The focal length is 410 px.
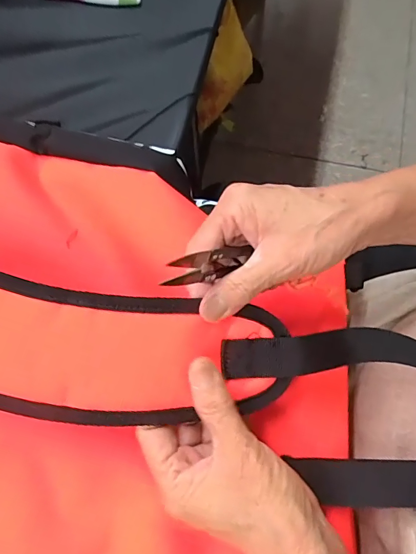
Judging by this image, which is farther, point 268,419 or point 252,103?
point 252,103

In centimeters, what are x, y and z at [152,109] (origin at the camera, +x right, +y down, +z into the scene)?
(-5.7, -17.2, 41.8)

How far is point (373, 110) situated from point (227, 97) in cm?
77.4

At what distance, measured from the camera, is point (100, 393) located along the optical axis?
24.8 cm

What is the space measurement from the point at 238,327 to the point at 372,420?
0.149 m

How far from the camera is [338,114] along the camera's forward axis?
1.312 meters

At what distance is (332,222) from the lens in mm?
240

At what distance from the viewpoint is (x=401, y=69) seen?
4.459ft

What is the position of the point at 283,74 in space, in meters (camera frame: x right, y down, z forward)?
(0.245, -0.657, 1.317)

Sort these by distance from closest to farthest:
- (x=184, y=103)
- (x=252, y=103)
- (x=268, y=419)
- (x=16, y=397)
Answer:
(x=16, y=397)
(x=268, y=419)
(x=184, y=103)
(x=252, y=103)

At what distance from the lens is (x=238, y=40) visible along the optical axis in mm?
717

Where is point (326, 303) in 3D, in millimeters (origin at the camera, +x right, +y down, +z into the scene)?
(97, 22, 337)

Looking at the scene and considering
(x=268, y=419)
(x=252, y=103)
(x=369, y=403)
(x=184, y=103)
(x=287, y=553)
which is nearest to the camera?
(x=287, y=553)

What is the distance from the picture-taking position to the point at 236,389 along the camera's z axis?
0.260 meters

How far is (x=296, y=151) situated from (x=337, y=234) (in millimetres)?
1052

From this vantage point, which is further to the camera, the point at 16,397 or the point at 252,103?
the point at 252,103

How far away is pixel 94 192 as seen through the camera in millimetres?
345

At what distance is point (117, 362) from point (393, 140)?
4.164 feet

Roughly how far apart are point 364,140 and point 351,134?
0.145 ft

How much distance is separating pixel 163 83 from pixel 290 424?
1.160 feet

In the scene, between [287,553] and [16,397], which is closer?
[287,553]

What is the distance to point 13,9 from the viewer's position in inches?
18.26

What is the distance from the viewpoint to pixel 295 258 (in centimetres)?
24.0
